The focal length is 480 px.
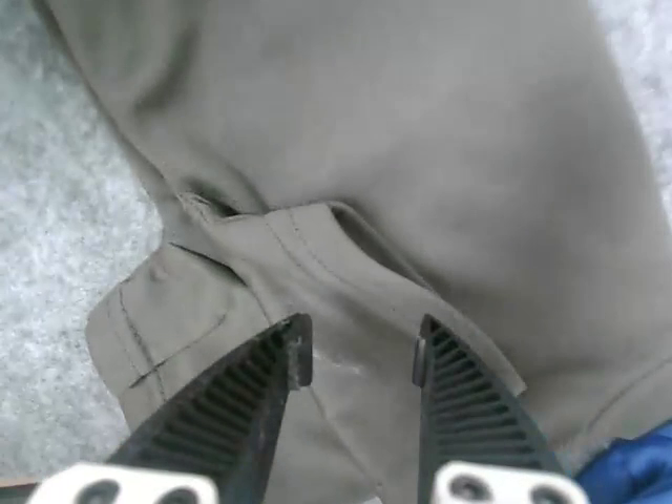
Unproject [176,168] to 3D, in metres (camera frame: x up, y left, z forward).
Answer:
(0.026, 0.051, 0.158)

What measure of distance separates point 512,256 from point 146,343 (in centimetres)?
13.2

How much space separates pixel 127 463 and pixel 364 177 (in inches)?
4.50

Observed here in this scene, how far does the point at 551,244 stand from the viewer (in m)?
0.170

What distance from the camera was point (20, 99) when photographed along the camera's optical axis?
14.5cm

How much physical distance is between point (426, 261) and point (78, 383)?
131mm

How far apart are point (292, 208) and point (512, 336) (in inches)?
3.51

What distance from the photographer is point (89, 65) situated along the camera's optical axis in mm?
146

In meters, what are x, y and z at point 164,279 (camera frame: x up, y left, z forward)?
(-0.011, 0.059, 0.168)

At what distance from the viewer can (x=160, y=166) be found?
15.7 centimetres

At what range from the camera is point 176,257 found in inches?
6.54

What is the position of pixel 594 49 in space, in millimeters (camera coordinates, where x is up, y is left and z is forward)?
(69, -91, 166)

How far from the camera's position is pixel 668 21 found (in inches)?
6.70

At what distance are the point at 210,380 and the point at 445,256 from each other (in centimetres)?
9.8

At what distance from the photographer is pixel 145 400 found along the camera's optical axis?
171 mm

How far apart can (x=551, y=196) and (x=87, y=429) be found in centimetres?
18.9

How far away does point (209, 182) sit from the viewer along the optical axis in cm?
16.2

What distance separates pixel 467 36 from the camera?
0.525 feet
